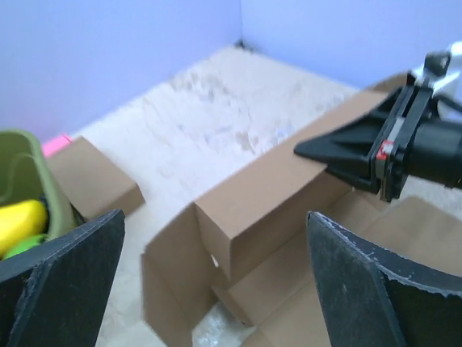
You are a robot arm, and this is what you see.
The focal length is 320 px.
### The distance from the gripper fingertips to the box at (234, 247) is what?
The gap is 6.0 inches.

### How far must you still advance to be level with the cardboard at (98, 188)?
8.9 inches ahead.

### sideways offset the cardboard at (98, 188) vs gripper
Maybe 7.9 inches to the left.

